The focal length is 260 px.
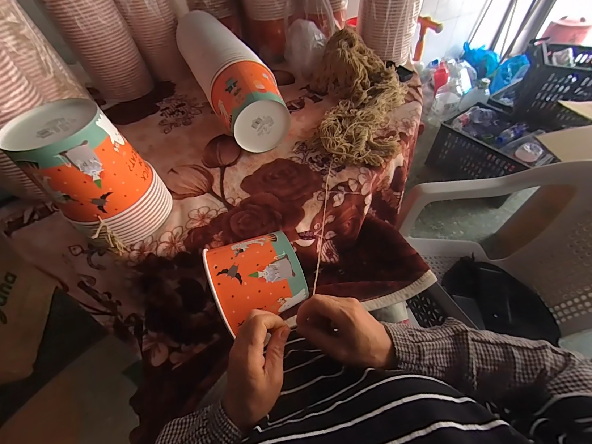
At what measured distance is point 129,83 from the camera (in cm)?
79.9

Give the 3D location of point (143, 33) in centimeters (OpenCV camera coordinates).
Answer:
(-45.7, -56.5, 77.4)

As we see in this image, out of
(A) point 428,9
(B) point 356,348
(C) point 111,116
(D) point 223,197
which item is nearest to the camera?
(B) point 356,348

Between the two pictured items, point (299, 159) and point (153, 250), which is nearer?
point (153, 250)

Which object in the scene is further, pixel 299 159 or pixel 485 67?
pixel 485 67

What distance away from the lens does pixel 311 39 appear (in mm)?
689

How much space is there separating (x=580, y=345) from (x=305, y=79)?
139.1cm

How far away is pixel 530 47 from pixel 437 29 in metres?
1.139

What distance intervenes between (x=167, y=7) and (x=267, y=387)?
3.358 feet

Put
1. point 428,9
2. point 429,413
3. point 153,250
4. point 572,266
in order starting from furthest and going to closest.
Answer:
1. point 428,9
2. point 572,266
3. point 153,250
4. point 429,413

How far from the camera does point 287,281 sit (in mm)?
401

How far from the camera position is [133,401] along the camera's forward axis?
406 millimetres

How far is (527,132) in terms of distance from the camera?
1.339 meters

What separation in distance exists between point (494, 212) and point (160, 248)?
1.570m

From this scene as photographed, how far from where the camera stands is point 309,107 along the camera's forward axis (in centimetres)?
72.1

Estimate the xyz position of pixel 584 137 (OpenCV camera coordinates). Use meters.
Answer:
(0.853, -0.251, 0.765)

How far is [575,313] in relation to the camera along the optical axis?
620 millimetres

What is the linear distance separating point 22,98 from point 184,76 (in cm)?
51.7

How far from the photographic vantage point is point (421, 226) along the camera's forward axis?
1357 millimetres

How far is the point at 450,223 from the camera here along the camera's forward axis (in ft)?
4.459

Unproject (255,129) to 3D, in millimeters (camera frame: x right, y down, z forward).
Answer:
(-90, -204, 572)

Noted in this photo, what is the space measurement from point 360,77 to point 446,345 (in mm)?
640

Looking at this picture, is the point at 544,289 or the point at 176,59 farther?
the point at 176,59
